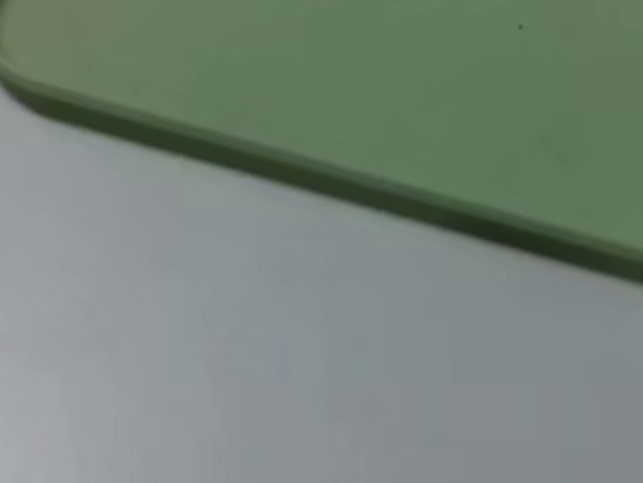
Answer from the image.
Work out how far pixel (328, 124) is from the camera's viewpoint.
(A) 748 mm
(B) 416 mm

B

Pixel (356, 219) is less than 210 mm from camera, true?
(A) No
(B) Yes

A

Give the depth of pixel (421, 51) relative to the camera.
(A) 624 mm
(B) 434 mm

B

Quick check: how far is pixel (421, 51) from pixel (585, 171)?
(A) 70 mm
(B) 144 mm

A

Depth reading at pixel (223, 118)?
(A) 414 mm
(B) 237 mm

A

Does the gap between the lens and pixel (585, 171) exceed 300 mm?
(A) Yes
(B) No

A

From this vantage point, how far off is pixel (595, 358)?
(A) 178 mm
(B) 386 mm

B

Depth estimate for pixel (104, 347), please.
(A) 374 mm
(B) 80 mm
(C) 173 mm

A

